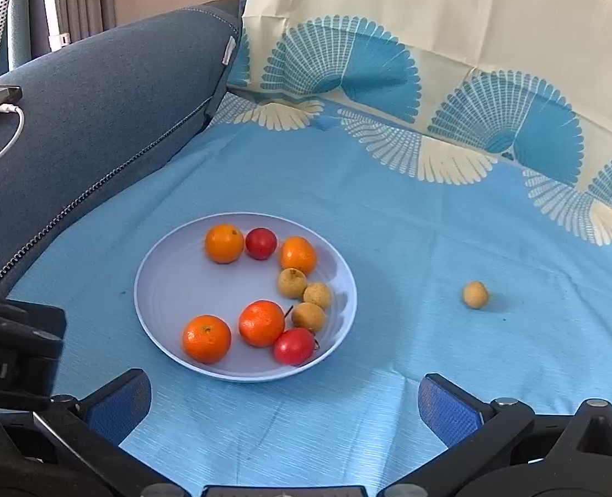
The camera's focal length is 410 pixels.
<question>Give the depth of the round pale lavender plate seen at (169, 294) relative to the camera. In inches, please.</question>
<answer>~13.9 inches</answer>
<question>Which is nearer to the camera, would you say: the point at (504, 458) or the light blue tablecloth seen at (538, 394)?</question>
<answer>The point at (504, 458)</answer>
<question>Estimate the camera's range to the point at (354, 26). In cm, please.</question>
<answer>~58.1 centimeters</answer>
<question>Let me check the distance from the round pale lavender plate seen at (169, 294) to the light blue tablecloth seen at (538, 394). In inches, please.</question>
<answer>~14.0 inches</answer>
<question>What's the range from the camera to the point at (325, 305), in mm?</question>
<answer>~360 millimeters</answer>
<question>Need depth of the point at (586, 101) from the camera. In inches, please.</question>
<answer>~20.7 inches</answer>
